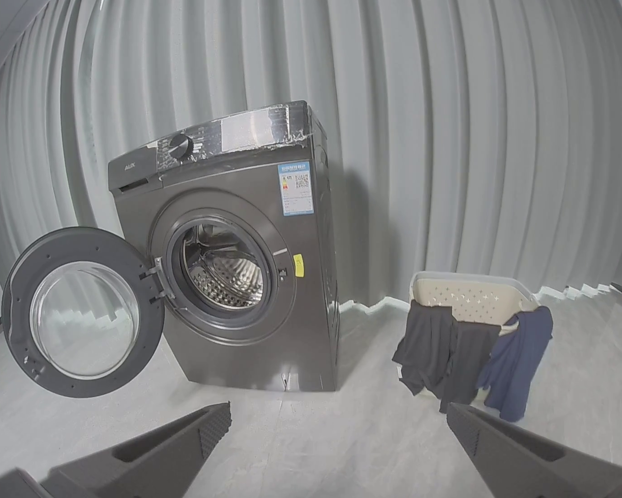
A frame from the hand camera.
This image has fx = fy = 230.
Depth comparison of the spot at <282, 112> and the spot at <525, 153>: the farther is the spot at <525, 153>.
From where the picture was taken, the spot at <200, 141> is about 0.505 metres away.
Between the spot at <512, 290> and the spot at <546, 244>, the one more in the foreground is the spot at <512, 290>.
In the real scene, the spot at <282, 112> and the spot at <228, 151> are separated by 0.142 metres, point to point.
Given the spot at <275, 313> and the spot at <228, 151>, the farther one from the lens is the spot at <275, 313>.
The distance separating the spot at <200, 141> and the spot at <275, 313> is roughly 0.466 metres.
